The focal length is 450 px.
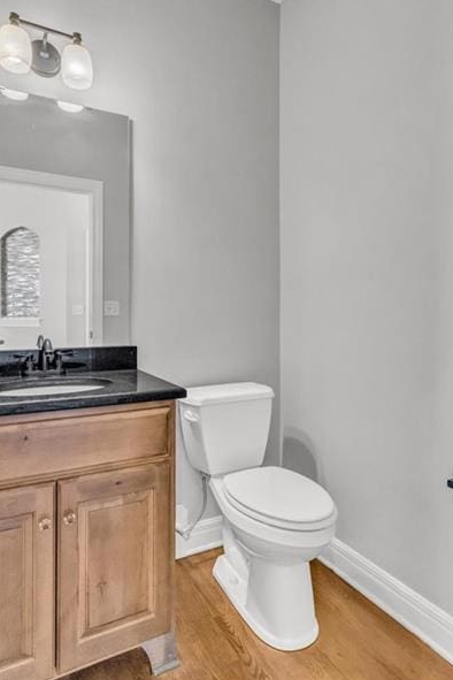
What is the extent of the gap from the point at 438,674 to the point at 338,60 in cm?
228

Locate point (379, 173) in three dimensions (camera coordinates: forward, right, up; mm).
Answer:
(1707, 596, 650)

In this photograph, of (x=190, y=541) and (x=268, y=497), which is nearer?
(x=268, y=497)

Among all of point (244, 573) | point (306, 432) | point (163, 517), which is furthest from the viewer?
point (306, 432)

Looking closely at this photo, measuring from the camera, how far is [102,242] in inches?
71.6

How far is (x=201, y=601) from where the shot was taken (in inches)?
70.9

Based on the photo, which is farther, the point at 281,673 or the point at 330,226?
the point at 330,226

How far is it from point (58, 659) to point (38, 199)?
1503 millimetres

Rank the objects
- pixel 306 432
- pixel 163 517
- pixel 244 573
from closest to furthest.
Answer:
pixel 163 517 < pixel 244 573 < pixel 306 432

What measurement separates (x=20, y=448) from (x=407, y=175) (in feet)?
5.06

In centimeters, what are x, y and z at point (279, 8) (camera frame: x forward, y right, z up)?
(219, 27, 170)

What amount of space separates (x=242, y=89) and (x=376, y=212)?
96 centimetres

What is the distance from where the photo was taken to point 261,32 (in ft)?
7.03

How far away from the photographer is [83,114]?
1.73 m

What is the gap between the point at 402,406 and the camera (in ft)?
5.49

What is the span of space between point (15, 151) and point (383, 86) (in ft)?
4.68

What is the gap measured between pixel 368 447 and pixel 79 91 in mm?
1832

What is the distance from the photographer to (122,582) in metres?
1.37

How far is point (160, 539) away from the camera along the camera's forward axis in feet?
4.64

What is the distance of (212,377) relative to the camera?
2127 millimetres

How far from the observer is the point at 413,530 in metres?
1.65

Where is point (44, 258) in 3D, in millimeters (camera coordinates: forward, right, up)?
(1723, -714, 322)

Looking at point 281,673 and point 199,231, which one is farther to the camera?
point 199,231
